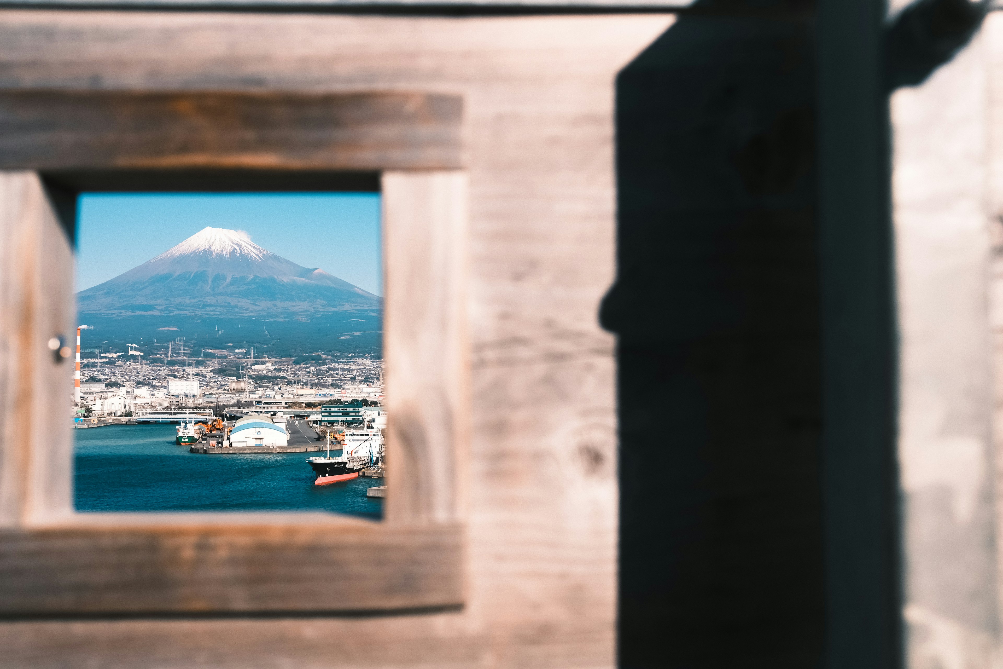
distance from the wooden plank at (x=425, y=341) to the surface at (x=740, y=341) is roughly 247 mm
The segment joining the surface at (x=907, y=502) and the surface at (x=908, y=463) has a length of 30 mm.
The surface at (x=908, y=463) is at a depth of 520 mm.
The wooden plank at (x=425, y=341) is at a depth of 533 mm.
